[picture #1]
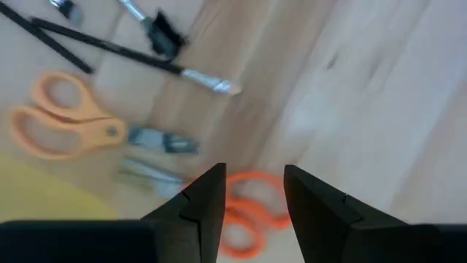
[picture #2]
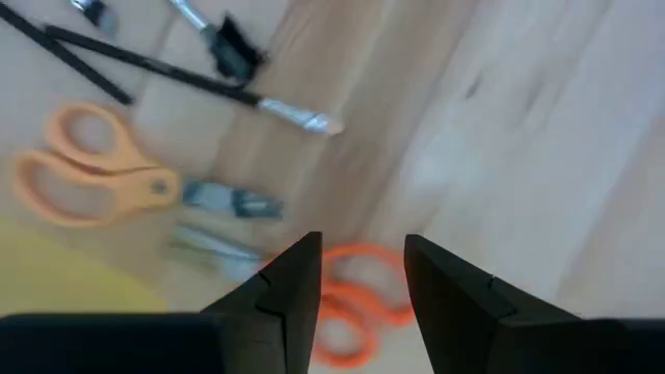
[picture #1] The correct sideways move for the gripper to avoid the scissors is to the right.
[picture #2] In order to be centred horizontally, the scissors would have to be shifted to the right.
